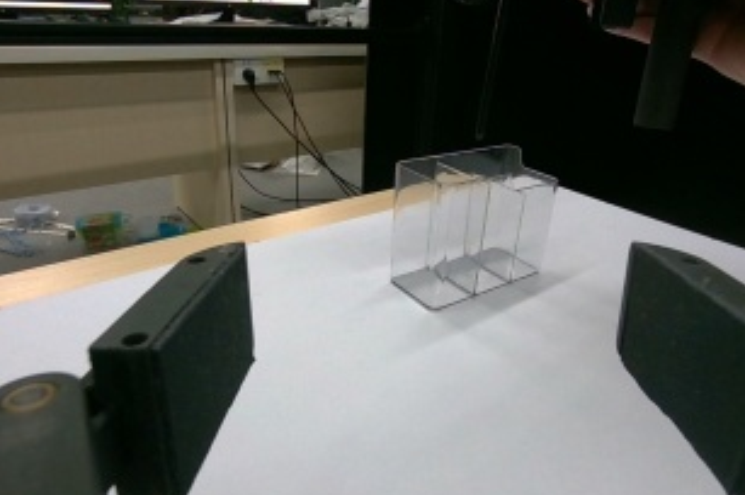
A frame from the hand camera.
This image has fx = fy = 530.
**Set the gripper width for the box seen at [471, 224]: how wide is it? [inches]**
about 5.2 inches

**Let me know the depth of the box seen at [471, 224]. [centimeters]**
about 38.7 centimeters

